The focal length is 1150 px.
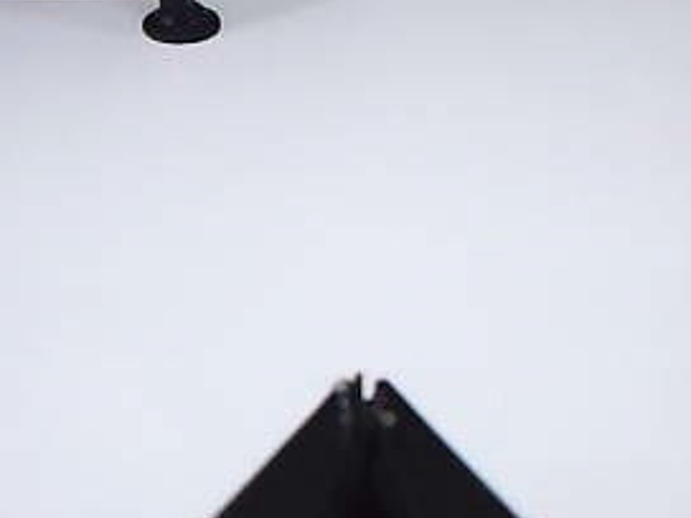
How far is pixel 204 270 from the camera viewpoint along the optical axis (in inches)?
12.44

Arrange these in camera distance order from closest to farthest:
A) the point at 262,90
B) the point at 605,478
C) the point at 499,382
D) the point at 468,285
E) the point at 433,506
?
the point at 433,506 → the point at 605,478 → the point at 499,382 → the point at 468,285 → the point at 262,90

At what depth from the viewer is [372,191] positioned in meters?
0.346

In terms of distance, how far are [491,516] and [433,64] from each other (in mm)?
325

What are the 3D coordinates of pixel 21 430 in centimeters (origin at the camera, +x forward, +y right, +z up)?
(27.0, -7.4, -3.9)

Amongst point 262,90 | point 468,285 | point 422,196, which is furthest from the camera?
point 262,90

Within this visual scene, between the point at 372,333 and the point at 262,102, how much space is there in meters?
0.119

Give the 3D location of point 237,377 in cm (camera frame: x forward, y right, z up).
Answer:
(28.4, -2.6, -2.9)

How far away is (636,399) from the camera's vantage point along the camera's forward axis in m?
0.280

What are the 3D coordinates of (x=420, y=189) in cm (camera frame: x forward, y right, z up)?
(34.8, 2.3, 2.1)

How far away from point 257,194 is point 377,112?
0.061 metres

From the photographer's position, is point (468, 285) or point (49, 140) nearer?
point (468, 285)

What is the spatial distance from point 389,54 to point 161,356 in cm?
17.1

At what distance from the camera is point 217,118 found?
0.378 meters

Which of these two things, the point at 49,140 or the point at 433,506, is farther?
the point at 49,140

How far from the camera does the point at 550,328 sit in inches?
11.80

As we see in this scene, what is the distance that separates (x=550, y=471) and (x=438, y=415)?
0.029 m

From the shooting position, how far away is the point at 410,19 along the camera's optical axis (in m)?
0.438

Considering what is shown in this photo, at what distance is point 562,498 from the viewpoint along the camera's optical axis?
0.256 m

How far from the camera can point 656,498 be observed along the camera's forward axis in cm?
25.6

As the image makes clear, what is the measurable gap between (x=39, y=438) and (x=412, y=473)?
0.594 ft

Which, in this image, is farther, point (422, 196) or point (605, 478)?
point (422, 196)

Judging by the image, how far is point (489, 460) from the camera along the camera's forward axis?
26.5 centimetres
